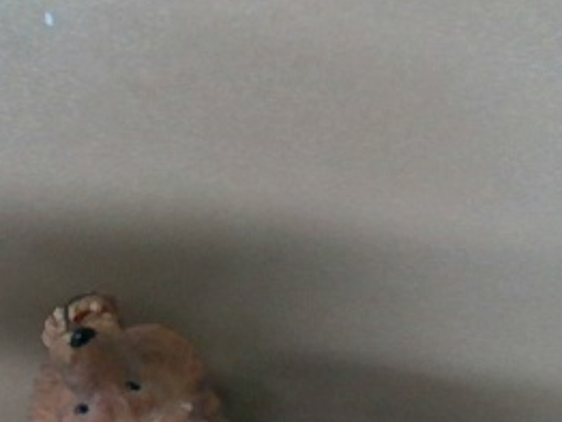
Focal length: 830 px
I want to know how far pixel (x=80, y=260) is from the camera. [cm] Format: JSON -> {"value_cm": 18.1}
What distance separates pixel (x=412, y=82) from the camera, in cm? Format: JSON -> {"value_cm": 19.5}
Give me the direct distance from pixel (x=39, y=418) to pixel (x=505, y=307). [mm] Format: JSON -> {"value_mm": 122}
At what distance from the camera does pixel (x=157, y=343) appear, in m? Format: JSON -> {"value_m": 0.139}
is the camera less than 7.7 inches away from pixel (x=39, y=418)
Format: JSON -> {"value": true}
